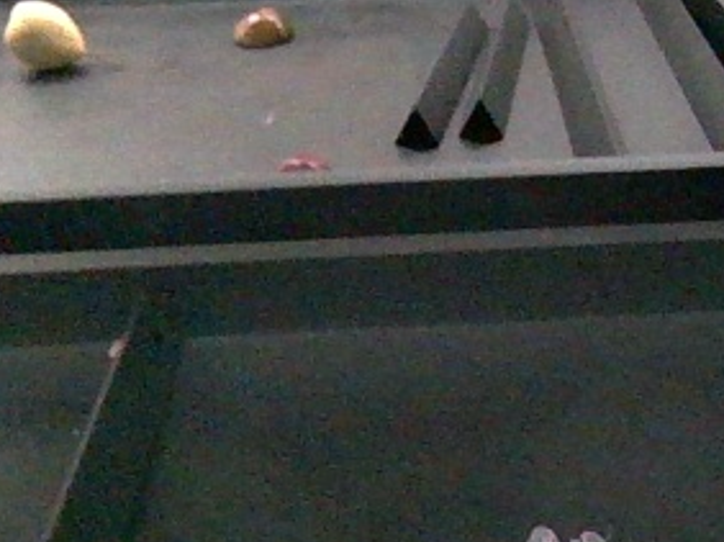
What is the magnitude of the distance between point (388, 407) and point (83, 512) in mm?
221

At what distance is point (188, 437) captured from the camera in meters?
0.730

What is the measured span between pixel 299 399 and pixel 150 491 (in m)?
0.128

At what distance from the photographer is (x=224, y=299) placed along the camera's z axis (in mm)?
813

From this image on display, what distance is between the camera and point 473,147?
1046 mm

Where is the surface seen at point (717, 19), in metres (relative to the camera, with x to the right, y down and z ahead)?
(0.408, -0.290, 1.154)

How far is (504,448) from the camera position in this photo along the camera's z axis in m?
0.694

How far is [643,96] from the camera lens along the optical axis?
1.119 meters

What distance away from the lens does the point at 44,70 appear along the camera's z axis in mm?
1307

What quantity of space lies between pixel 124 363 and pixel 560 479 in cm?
32.1

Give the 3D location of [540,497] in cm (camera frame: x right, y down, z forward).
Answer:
(11.6, 14.7, 65.0)

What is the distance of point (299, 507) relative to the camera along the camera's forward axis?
2.178 ft

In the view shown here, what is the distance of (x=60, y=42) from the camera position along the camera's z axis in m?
1.291

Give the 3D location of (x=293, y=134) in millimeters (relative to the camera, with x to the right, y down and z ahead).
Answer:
(-69, -142, 1102)

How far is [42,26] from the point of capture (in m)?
1.287
